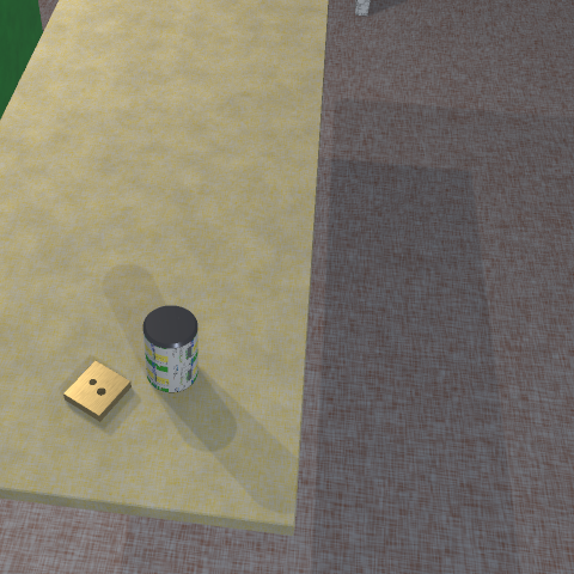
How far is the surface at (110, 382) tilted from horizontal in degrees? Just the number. 1
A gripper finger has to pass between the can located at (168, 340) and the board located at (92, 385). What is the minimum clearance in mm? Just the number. 25
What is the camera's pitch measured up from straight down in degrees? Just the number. 42
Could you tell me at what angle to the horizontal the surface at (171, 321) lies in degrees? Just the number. 0
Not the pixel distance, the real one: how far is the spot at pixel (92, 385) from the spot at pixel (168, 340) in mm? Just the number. 143
